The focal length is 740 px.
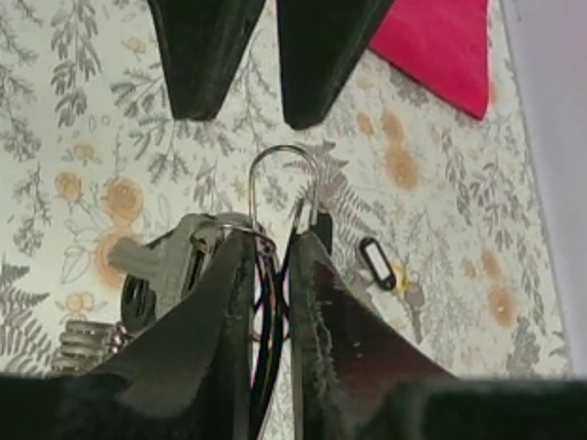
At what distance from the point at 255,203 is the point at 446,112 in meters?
0.303

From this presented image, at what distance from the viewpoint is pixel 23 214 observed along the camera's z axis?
43.3cm

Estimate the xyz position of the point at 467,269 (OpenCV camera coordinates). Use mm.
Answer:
(165, 46, 712)

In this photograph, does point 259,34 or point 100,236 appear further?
point 259,34

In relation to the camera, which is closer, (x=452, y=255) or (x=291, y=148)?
(x=291, y=148)

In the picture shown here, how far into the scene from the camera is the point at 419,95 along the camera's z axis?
747 mm

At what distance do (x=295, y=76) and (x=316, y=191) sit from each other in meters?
0.389

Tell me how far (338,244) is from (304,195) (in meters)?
0.050

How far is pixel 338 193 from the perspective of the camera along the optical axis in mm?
623

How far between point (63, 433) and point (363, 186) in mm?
618

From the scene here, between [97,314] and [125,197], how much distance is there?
80mm

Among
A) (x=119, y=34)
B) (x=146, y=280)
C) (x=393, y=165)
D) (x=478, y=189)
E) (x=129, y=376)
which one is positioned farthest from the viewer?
(x=478, y=189)

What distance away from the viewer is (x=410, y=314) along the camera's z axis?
2.095ft

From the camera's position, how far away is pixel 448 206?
72.2 cm

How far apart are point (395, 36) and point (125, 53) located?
30.1 centimetres

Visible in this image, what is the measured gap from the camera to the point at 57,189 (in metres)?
0.451

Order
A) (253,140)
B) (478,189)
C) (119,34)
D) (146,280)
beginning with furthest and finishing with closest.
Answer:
(478,189)
(253,140)
(119,34)
(146,280)

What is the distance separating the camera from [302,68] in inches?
8.23

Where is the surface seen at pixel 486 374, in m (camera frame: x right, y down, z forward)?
(0.174, 0.139, 0.685)

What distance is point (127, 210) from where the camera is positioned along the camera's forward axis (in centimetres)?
48.1

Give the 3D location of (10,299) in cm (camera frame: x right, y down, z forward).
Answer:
(-15.9, 4.4, 41.5)

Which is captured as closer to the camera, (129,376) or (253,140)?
(129,376)

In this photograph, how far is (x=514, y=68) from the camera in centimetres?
90.6
